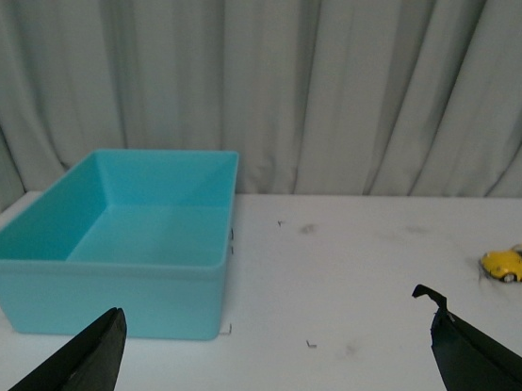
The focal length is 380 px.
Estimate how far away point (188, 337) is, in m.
0.420
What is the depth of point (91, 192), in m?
0.608
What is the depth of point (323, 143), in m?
0.624
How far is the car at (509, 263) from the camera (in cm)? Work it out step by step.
Physical size ≈ 4.2 cm
Endpoints: (509, 250), (511, 281)
Apparent size = sqrt((511 - 509)^2 + (281 - 250)^2) = 31 px
Distance from the camera = focal length * physical size / apparent size = 380 * 4.2 / 31 = 51.5 cm
